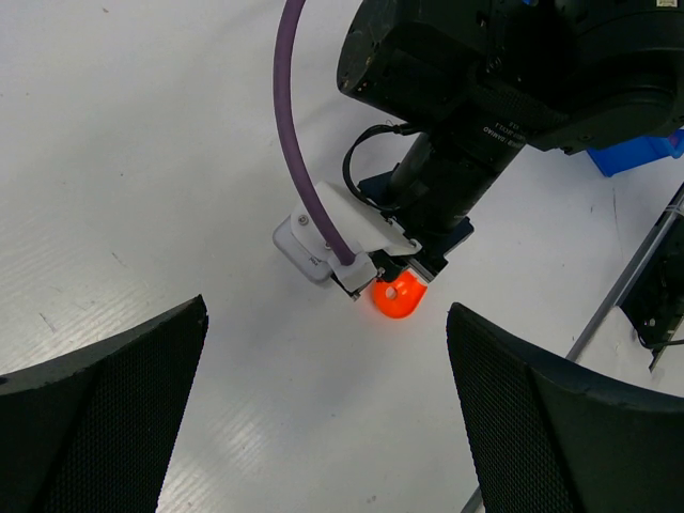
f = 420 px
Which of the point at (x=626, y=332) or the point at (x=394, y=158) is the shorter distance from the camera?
The point at (x=394, y=158).
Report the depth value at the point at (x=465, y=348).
12.6 centimeters.
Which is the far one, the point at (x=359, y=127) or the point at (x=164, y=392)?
The point at (x=359, y=127).
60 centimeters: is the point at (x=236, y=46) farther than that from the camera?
Nope.
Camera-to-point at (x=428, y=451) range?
39.6 centimeters.
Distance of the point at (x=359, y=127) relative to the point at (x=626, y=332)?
41.7 centimeters.
